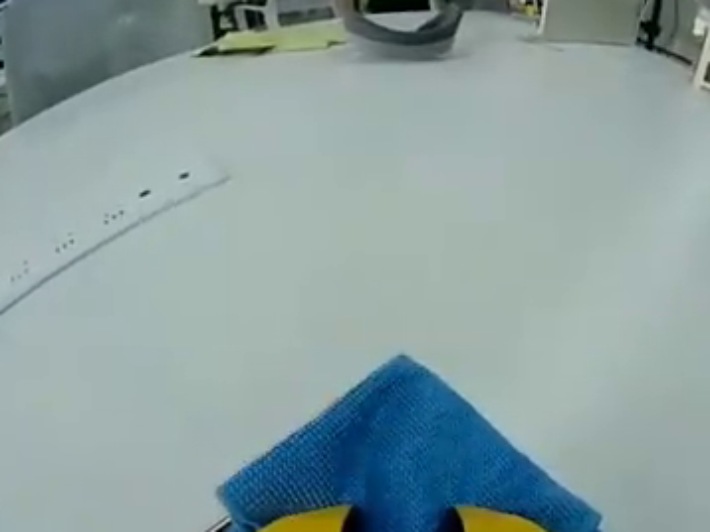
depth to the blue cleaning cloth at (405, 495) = 11 cm
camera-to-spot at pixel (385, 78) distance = 47 cm
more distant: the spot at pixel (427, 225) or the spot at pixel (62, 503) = the spot at pixel (427, 225)
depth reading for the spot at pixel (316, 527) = 9 cm
